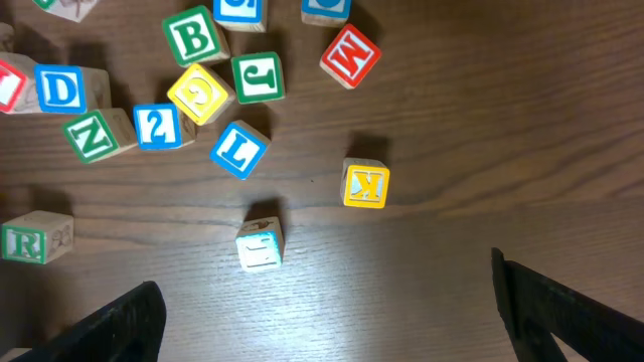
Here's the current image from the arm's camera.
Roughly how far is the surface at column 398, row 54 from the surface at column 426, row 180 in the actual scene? approx 0.101 metres
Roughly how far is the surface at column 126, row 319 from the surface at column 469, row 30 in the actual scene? approx 0.269 metres
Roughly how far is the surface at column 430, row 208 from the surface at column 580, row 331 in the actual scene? approx 0.212 metres
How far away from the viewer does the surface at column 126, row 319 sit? It's roughly 0.078 metres from the lens.
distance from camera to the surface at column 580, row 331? Looks like 0.064 metres.
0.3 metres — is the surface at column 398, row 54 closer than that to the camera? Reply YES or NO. YES
